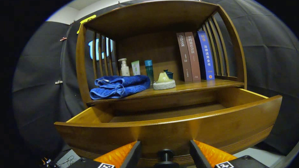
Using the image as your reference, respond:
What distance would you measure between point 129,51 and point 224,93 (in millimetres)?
580

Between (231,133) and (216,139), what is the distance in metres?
0.03

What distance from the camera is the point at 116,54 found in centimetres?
62.5

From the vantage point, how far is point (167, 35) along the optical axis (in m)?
0.58

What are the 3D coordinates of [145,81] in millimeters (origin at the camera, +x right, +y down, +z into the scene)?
(-14, -10, 405)

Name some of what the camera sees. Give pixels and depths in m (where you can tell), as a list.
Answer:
- wooden drawer [214, 128]: 0.112 m
- black round knob [166, 162]
- white pump bottle [123, 67]: 0.547 m
- folded blue towel [119, 86]: 0.316 m
- dish [170, 74]
- countertop [201, 85]

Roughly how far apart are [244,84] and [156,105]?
0.35 m

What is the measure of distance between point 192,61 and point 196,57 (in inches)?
1.18

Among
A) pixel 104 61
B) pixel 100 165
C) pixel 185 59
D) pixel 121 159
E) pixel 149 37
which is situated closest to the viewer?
pixel 100 165

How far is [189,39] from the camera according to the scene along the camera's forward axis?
415 mm

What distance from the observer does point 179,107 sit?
1.342 ft

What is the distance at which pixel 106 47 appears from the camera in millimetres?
494

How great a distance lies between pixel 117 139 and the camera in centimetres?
13.4

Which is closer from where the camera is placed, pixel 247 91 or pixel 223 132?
pixel 223 132

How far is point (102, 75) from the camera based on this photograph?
0.45 meters

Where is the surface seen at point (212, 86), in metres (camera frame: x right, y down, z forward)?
(0.170, 0.002, 0.252)

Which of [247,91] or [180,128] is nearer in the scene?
[180,128]

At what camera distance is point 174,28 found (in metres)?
0.55
